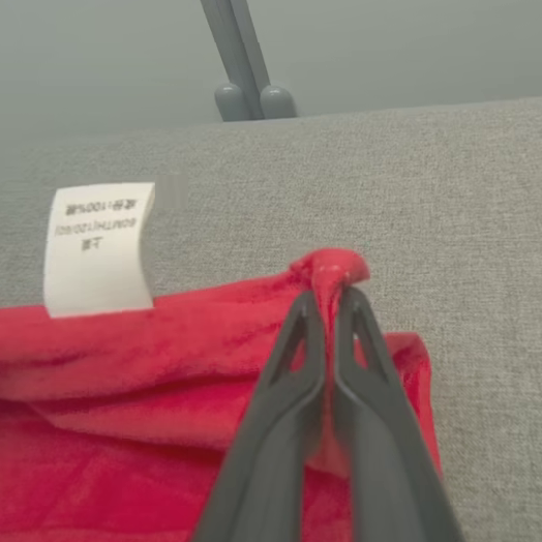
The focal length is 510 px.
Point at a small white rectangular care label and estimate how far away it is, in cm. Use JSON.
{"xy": [97, 214], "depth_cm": 11.5}
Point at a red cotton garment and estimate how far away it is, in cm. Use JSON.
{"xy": [10, 434], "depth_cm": 16.1}
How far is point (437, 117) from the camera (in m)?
0.292
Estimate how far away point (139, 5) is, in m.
0.575
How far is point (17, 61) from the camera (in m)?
0.652
